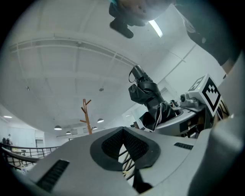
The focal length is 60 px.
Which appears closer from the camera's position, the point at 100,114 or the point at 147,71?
the point at 147,71

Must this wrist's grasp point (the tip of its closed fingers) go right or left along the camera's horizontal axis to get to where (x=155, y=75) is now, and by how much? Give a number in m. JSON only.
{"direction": "right", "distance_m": 1.636}

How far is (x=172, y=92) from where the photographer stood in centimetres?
328.5

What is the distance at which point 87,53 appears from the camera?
1554 millimetres

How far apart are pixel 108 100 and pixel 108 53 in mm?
3272

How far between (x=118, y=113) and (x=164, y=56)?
15.880 feet

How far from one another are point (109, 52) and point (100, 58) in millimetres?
447

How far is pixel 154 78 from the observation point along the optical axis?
2562 mm

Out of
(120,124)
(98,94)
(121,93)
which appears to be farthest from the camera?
(120,124)

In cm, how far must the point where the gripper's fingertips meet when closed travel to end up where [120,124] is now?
522.9

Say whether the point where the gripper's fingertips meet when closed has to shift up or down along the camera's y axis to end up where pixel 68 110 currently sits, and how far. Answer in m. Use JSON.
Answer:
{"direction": "down", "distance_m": 0.803}

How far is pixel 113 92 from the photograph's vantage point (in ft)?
13.15

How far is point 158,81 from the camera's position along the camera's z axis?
2431 mm

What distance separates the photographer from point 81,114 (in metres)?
4.48

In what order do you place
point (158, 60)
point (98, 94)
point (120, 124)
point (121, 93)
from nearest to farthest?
1. point (158, 60)
2. point (98, 94)
3. point (121, 93)
4. point (120, 124)

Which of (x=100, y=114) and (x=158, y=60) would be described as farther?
(x=100, y=114)

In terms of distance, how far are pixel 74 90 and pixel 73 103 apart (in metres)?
1.28

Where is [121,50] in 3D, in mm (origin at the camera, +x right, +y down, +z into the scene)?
(-30, -1797, 1822)

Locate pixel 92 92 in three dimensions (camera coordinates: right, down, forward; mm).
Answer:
(-1787, -366, 3180)

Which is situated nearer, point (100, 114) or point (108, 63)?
point (108, 63)

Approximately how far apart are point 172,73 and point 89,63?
174.81 inches

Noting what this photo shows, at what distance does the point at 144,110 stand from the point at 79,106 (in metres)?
5.29

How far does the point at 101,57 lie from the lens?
1.89m

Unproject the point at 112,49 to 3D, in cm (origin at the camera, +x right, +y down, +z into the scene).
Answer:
(-33.9, -173.5, 166.7)

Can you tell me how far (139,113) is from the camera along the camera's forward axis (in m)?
5.15

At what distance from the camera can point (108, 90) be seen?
12.028 feet

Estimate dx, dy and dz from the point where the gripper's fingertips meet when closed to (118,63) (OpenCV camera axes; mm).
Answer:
(-166, -1663, 2283)
